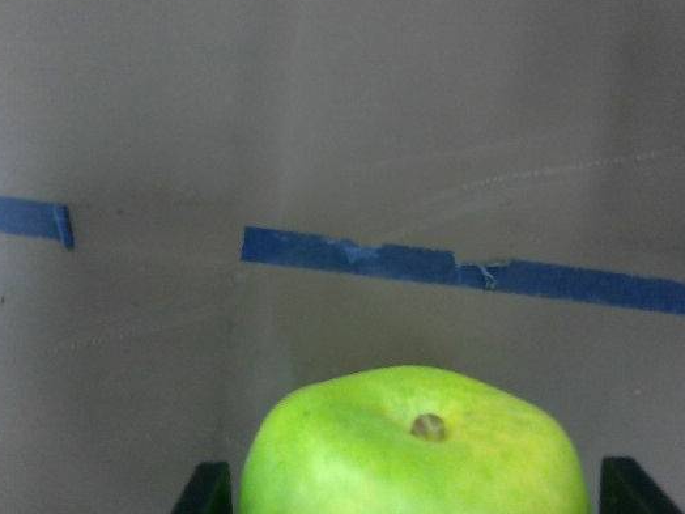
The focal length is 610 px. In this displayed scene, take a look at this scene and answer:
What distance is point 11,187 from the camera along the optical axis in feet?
0.552

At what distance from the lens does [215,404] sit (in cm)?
18.1

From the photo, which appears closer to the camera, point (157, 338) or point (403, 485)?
point (403, 485)

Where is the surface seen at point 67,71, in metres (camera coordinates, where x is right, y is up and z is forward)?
(-0.072, 0.049, 0.162)

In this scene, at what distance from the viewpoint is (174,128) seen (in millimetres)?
165

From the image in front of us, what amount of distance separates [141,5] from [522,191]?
0.369 ft

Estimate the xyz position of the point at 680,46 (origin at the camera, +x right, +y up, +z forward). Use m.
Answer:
(0.091, 0.057, 0.159)

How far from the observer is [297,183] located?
167mm

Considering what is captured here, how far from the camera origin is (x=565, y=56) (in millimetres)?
160

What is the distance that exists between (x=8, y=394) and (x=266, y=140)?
106 millimetres

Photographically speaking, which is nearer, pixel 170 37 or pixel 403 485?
pixel 403 485

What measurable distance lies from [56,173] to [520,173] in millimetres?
127

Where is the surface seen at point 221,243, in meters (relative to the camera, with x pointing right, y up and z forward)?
(-0.034, 0.004, 0.171)

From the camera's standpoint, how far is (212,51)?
16.1cm

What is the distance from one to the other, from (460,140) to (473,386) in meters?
0.066

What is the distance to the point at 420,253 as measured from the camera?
0.171 metres

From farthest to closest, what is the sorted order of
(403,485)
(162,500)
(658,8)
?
(162,500) > (658,8) > (403,485)

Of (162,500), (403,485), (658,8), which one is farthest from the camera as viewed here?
(162,500)

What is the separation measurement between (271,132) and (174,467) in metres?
0.104

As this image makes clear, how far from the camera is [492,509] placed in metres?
0.122

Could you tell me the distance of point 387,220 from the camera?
169mm

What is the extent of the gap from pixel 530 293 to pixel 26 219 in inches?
5.61

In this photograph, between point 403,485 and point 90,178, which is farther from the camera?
point 90,178
